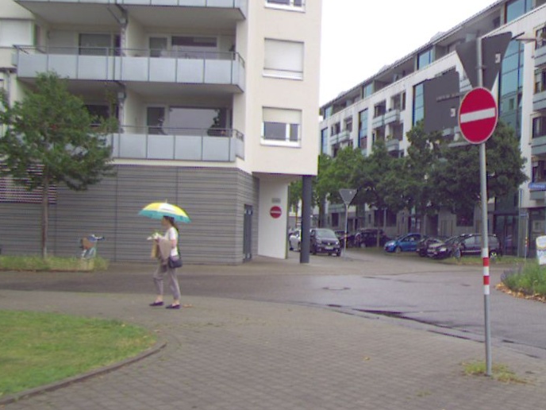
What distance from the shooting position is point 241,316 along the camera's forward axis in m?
13.5

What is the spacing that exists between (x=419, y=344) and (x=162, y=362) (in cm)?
386

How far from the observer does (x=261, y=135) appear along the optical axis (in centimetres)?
3326

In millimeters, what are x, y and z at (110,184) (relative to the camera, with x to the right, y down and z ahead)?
(-5945, -699, 30589)

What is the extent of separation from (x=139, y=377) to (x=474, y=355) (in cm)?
433

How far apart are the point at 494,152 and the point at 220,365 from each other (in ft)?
123

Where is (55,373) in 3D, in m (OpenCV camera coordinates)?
(-1.89, 1.43, 7.19)

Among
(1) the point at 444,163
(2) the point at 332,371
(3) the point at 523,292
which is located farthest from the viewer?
(1) the point at 444,163

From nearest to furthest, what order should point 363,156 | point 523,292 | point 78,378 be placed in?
point 78,378 < point 523,292 < point 363,156

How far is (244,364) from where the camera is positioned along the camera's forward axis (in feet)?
26.9

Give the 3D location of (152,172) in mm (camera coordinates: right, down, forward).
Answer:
(-4368, -1115, 30370)

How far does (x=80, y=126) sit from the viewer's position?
1122 inches

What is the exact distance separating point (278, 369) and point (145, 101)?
87.4 ft

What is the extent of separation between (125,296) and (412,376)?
10985mm

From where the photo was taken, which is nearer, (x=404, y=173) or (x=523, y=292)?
(x=523, y=292)

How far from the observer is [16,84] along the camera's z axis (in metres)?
31.4

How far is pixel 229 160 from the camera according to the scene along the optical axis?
2997cm

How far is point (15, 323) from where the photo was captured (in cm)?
1047

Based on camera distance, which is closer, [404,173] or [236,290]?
[236,290]

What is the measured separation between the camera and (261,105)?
33.2 metres

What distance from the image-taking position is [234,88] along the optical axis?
3082 cm

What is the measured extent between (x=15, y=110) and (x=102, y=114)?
25.3ft

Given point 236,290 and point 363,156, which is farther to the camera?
point 363,156
